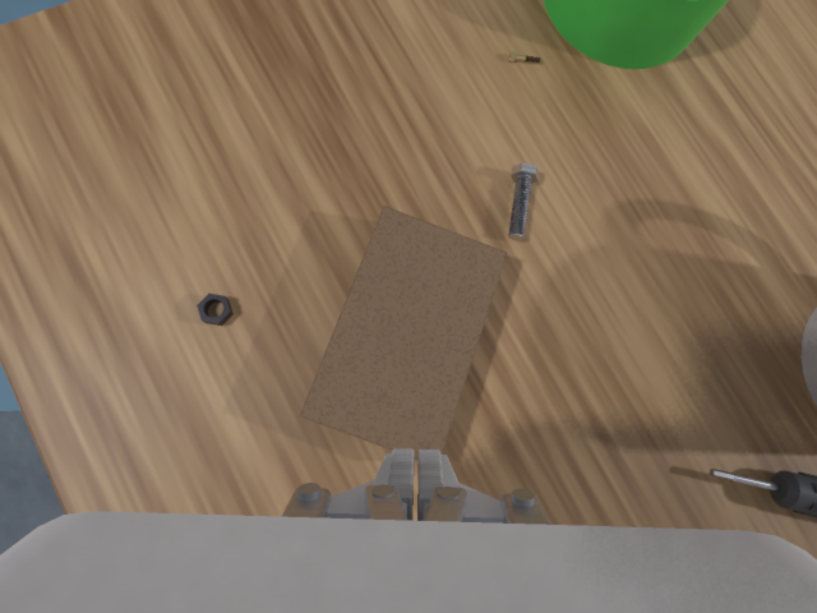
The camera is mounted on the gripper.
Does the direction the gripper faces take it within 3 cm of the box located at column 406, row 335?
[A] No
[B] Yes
B
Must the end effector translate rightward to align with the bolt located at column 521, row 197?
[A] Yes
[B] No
A
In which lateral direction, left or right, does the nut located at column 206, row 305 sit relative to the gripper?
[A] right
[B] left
B
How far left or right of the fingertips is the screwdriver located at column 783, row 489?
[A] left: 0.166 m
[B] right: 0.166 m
B
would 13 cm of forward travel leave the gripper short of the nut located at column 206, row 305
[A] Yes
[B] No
B
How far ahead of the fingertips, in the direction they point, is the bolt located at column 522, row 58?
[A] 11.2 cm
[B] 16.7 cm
B
